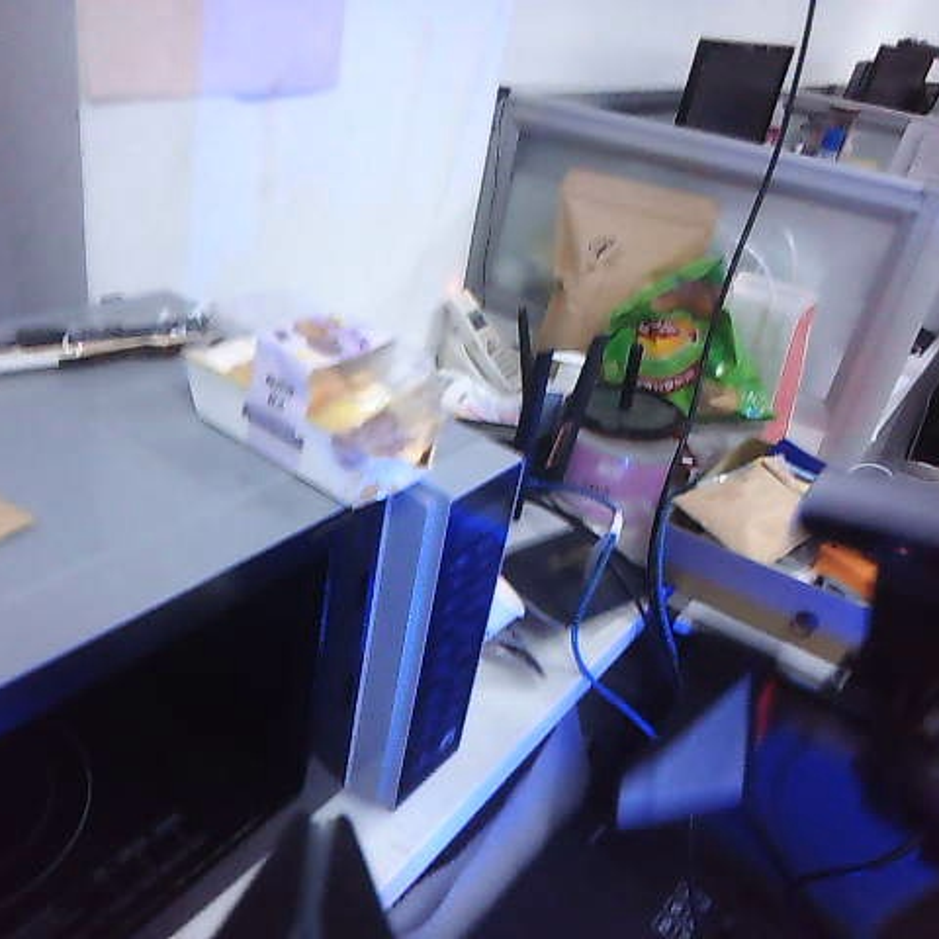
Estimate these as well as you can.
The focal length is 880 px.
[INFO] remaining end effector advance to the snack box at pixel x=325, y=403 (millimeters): 335
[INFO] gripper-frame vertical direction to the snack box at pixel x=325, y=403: down
